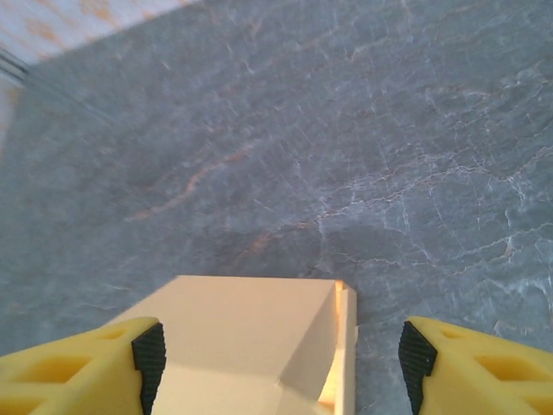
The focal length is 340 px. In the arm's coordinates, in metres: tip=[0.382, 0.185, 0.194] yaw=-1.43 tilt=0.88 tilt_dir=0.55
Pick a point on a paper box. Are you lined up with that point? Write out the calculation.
Paper box: at (243, 346)
Where the gripper would land if lowered straight down: (388, 324)
Error right in the picture ≈ -0.057 m
Error up in the picture ≈ -0.010 m
Picture right, in the arm's axes = (cos(yaw), sin(yaw)) = (cos(-1.43), sin(-1.43)) = (0.140, -0.990)
Picture up, in the arm's axes = (-sin(yaw), cos(yaw)) = (0.990, 0.140)
Move = error right × picture right + error up × picture up = -0.057 × (0.140, -0.990) + (-0.010) × (0.990, 0.140) = (-0.018, 0.055) m
New position = tip + move = (0.382, 0.185) + (-0.018, 0.055) = (0.364, 0.240) m
Length of the move = √((-0.018)² + 0.055²) = 0.058 m
Lined up (within 0.02 m)? 0.058 ≥ 0.02, so no
